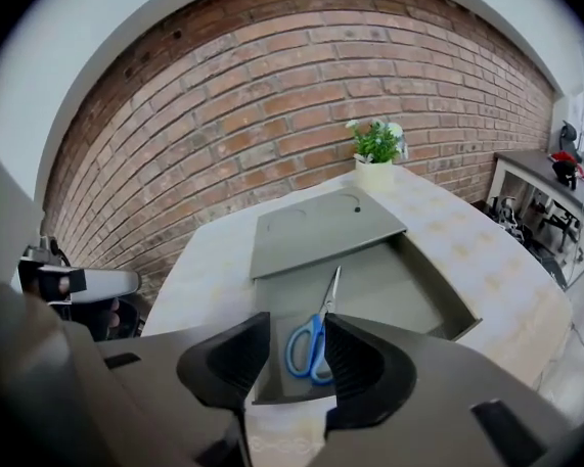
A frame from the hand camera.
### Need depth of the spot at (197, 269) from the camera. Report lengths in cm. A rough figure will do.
Estimated at 36 centimeters.

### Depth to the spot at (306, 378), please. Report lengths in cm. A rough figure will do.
About 13 centimeters from the camera.

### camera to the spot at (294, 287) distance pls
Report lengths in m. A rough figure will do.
The camera is 0.23 meters from the spot at (294, 287).

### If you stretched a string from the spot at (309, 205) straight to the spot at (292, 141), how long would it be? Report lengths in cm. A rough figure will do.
Best guess: 23 centimeters.

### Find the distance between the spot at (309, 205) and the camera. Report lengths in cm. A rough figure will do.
It's about 32 centimeters away.

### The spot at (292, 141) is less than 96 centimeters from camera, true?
Yes.

